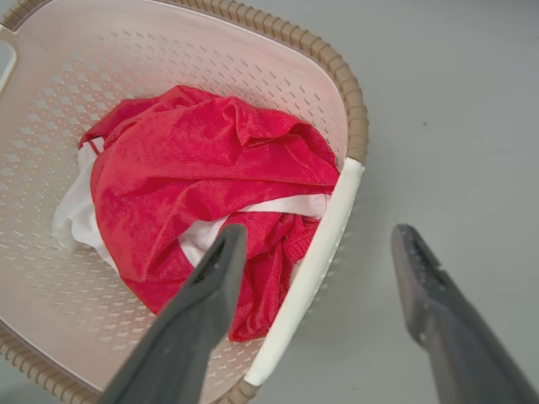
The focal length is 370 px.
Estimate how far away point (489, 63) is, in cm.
35.7
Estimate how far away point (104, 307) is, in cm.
30.4
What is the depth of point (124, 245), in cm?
30.8
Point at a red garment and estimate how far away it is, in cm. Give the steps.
Location: (209, 155)
Edges: (145, 304), (236, 98)
Size in the image = √((236 − 145)² + (304 − 98)²) = 225 px
Actual size ≈ 18.9 cm
Distance = focal length × actual size ÷ size in the image = 370 × 18.9 ÷ 225 = 31.1 cm
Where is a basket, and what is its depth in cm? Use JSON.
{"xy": [112, 37], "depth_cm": 31.5}
